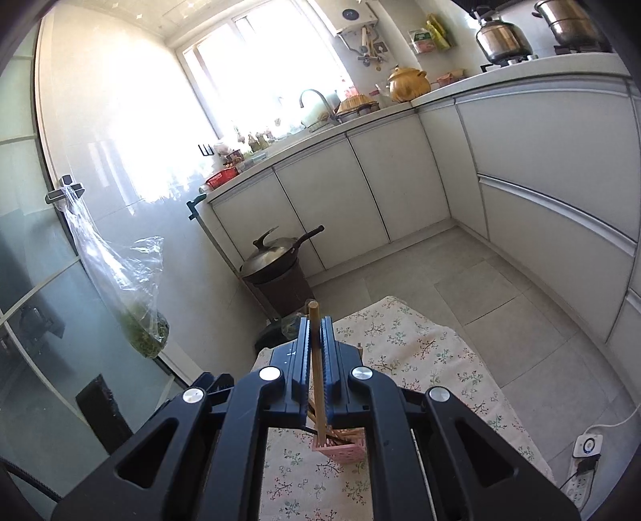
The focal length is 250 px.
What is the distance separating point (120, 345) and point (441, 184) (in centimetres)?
149.4

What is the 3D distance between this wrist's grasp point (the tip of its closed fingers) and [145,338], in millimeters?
411

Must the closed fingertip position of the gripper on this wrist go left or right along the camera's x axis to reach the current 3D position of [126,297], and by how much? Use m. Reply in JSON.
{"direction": "left", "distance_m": 0.346}

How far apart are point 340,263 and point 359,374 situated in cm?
132.6

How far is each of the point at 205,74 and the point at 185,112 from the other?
0.549 metres

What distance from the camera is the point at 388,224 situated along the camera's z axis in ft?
4.227

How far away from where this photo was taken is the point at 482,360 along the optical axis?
60.2cm

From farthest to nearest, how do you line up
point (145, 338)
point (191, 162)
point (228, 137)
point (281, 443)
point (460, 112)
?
point (228, 137)
point (191, 162)
point (460, 112)
point (281, 443)
point (145, 338)

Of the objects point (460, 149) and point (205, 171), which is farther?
point (205, 171)

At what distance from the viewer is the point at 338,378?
3.10 inches

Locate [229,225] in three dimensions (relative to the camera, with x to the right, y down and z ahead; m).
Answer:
(-0.474, -0.215, 1.274)

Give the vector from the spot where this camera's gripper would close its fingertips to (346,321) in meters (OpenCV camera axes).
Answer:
(0.082, 0.119, 0.546)

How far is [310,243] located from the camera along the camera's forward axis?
4.371 ft

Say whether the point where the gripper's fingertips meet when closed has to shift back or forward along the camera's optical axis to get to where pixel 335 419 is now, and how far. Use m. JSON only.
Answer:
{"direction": "back", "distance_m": 0.065}

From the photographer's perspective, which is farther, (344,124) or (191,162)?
(191,162)

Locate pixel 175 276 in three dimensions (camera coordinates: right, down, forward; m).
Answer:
(-0.513, 0.040, 0.793)

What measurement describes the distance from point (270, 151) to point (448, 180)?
1.183 m

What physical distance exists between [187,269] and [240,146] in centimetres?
115.2

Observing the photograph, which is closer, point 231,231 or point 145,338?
point 145,338

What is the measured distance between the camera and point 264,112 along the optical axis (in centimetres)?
156.6

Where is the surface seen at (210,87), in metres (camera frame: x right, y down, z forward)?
(-0.851, -1.428, 1.462)

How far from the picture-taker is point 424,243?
1343 millimetres

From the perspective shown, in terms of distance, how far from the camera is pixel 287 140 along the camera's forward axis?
157.9cm

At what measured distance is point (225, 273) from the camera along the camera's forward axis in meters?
1.149

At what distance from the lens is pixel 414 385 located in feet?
1.386

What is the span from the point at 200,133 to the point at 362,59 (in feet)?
4.112

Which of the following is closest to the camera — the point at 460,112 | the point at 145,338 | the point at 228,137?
the point at 145,338
